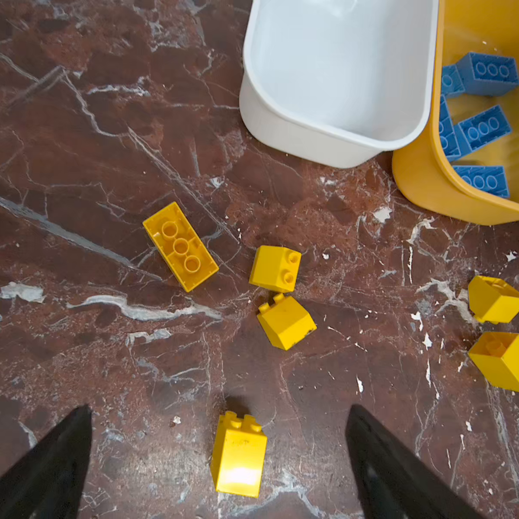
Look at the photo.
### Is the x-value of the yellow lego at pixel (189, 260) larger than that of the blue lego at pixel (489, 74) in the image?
No

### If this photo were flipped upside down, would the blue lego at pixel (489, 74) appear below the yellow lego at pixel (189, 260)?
Yes

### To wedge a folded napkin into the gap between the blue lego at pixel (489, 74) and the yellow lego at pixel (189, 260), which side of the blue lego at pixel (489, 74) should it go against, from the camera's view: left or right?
Left

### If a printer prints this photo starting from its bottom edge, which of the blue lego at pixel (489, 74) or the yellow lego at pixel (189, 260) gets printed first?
The yellow lego

